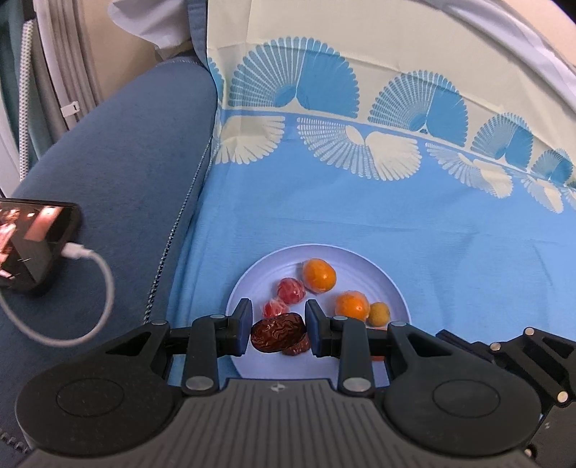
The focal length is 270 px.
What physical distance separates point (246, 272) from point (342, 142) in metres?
0.355

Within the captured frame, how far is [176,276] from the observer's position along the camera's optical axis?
0.983 feet

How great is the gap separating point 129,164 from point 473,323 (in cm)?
46.3

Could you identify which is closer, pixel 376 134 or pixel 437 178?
pixel 437 178

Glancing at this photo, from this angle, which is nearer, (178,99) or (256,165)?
(178,99)

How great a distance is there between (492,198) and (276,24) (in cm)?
57.1

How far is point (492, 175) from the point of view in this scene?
49.6 cm

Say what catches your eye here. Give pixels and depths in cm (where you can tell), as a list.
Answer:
- phone (28, 245)
- blue cloth (396, 215): 39.9 cm
- small orange fruit (353, 306): 26.1 cm
- dark blue cushion (119, 162): 23.0 cm
- plate (360, 259): 31.4 cm
- small yellow-green fruit (378, 315): 26.8 cm

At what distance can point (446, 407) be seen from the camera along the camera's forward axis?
0.144 feet

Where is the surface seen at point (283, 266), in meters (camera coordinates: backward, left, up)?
(-0.315, -0.004, -0.031)

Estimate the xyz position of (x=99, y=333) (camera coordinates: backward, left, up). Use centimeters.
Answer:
(-15.7, 13.5, -7.0)

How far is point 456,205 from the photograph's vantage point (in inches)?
16.60

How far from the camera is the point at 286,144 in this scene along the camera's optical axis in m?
0.498

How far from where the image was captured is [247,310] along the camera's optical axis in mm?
127

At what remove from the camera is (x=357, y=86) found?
470 millimetres

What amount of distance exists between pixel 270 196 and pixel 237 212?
0.061m

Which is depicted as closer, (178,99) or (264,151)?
(178,99)

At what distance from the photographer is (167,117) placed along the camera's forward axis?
1.031 ft
